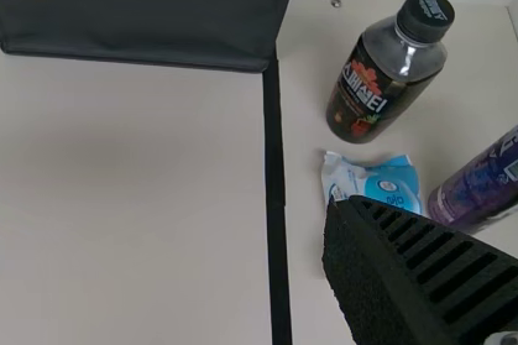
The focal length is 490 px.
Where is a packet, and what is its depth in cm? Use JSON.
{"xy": [376, 181], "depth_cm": 43.0}
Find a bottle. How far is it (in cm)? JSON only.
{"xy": [383, 83], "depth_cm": 41.5}
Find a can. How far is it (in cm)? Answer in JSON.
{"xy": [509, 177], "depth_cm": 38.1}
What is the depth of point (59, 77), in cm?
51.2
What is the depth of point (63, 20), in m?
0.478
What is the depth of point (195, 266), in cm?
43.9
